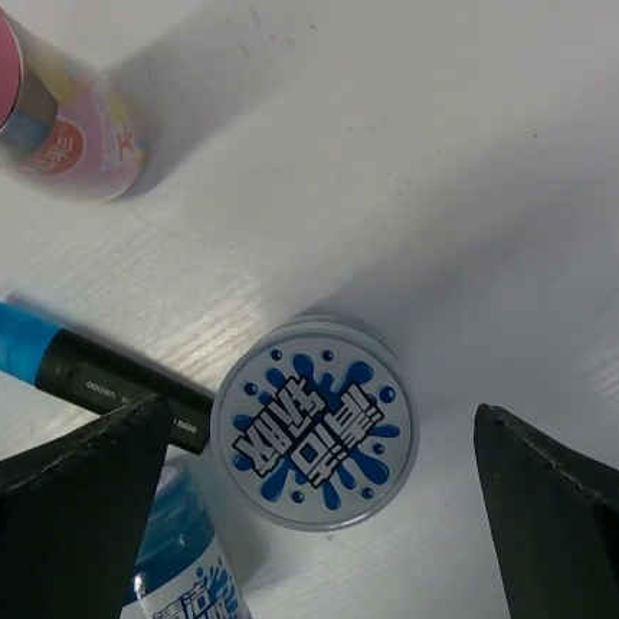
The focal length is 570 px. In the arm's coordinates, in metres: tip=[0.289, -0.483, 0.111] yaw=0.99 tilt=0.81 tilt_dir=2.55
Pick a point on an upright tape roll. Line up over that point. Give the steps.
Upright tape roll: pixel (314, 423)
Spot straight below the gripper: (320, 402)
Offset right in the image ≈ -0.001 m
Offset up in the image ≈ -0.007 m
Image right, in the arm's axes = (cos(yaw), sin(yaw)) = (cos(0.99), sin(0.99)) = (0.549, 0.836)
Image up, in the arm's axes = (-sin(yaw), cos(yaw)) = (-0.836, 0.549)
Move = offset right · image right + offset up · image up = -0.001 · (0.549, 0.836) + (-0.007) · (-0.836, 0.549) = (0.005, -0.005) m
New position = tip + move = (0.289, -0.483) + (0.005, -0.005) = (0.294, -0.488) m
Length of the move = √(0.005² + (-0.005)²) = 0.007 m
Lined up before the move (within 0.02 m)? 0.007 < 0.02, so yes
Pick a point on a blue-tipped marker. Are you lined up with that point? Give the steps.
Blue-tipped marker: pixel (68, 367)
Spot straight below the gripper: (320, 402)
Offset right in the image ≈ -0.103 m
Offset up in the image ≈ 0.003 m
Image right, in the arm's axes = (cos(yaw), sin(yaw)) = (cos(0.99), sin(0.99)) = (0.549, 0.836)
Image up, in the arm's axes = (-sin(yaw), cos(yaw)) = (-0.836, 0.549)
Move = offset right · image right + offset up · image up = -0.103 · (0.549, 0.836) + 0.003 · (-0.836, 0.549) = (-0.059, -0.084) m
New position = tip + move = (0.289, -0.483) + (-0.059, -0.084) = (0.230, -0.567) m
Length of the move = √((-0.059)² + (-0.084)²) = 0.103 m
Lined up (within 0.02 m)? 0.103 ≥ 0.02, so no
